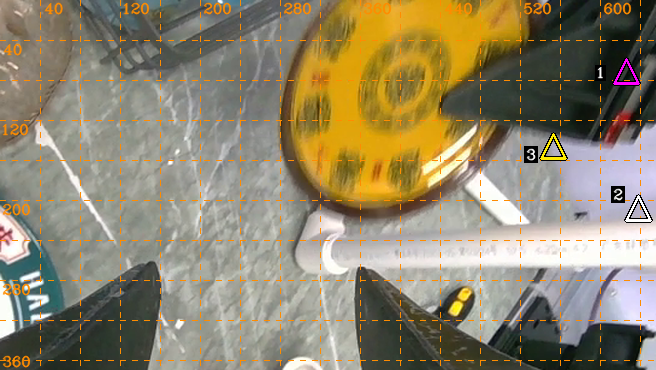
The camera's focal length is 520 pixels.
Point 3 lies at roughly 31.1 in from the camera.
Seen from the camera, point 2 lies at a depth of 30.3 in.
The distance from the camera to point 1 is 10.5 in.
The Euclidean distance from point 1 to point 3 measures 21.8 in.
